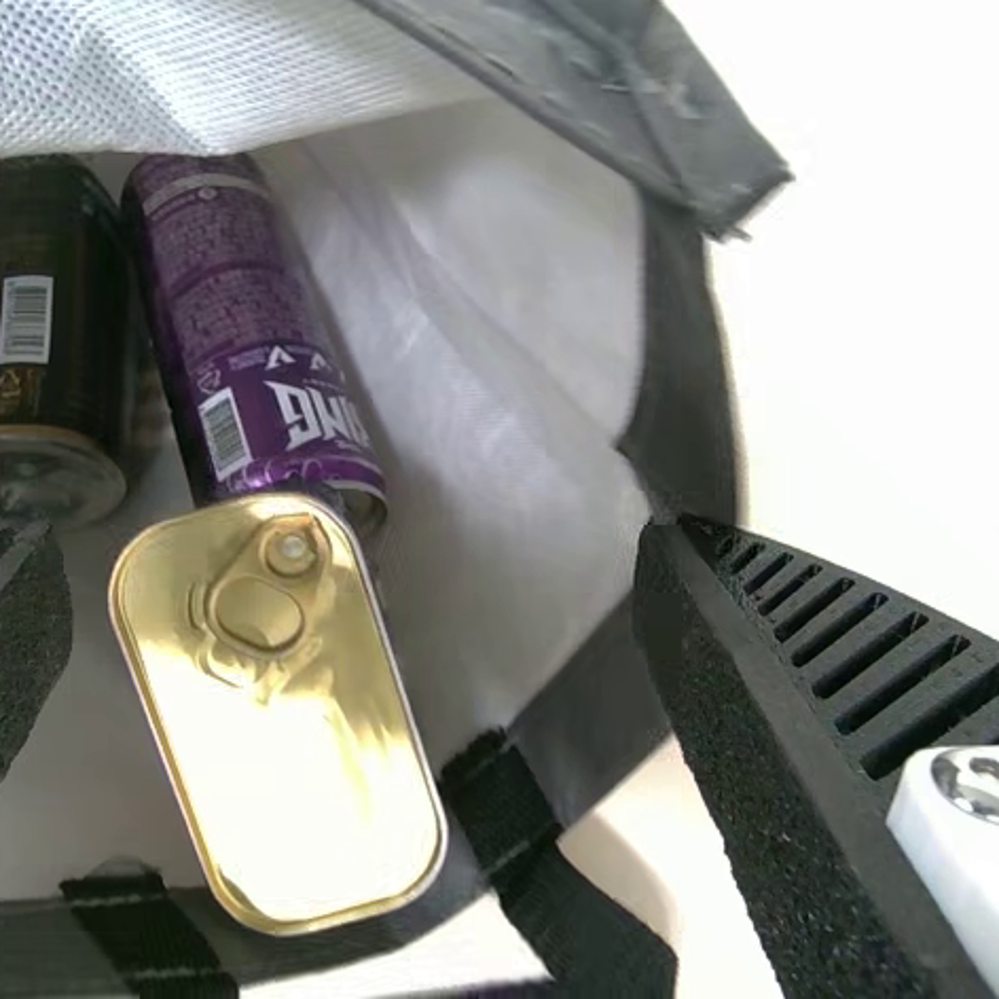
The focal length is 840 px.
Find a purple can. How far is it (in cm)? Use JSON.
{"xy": [231, 324], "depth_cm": 25.4}
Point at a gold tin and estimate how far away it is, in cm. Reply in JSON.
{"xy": [295, 748], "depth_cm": 18.6}
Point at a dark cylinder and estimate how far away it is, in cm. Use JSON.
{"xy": [20, 333], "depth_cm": 25.9}
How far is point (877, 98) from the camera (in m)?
0.270
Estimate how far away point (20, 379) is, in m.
0.252
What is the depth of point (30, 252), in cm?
27.3
